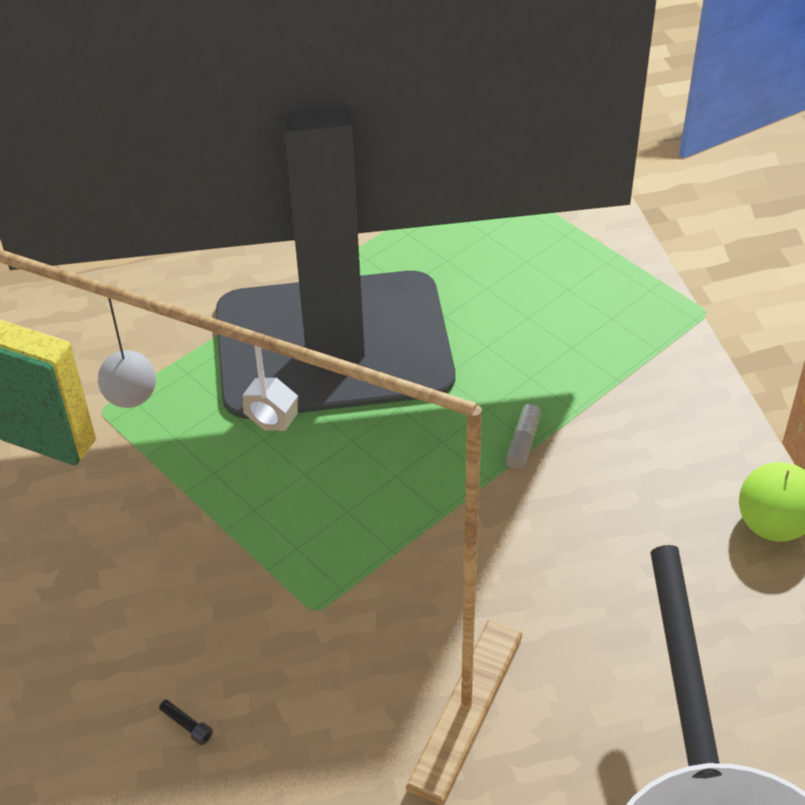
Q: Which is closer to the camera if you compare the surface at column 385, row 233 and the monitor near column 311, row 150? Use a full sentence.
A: Weighing the surface at column 385, row 233 against the monitor near column 311, row 150 for camera distance, the nearer is the monitor near column 311, row 150.
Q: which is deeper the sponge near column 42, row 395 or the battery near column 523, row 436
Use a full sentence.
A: Of the sponge near column 42, row 395 and the battery near column 523, row 436, the one sitting further away is the battery.
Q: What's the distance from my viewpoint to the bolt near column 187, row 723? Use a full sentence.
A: The z-distance from the camera to the bolt near column 187, row 723 is 1.10 metres.
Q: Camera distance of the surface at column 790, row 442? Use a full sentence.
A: The depth of the surface at column 790, row 442 is 2.02 metres.
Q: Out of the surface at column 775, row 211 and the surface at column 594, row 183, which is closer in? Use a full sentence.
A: Comparing how far the surface at column 775, row 211 and the surface at column 594, row 183 are from the camera, the nearer is the surface at column 594, row 183.
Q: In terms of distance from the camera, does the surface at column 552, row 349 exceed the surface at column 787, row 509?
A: Yes.
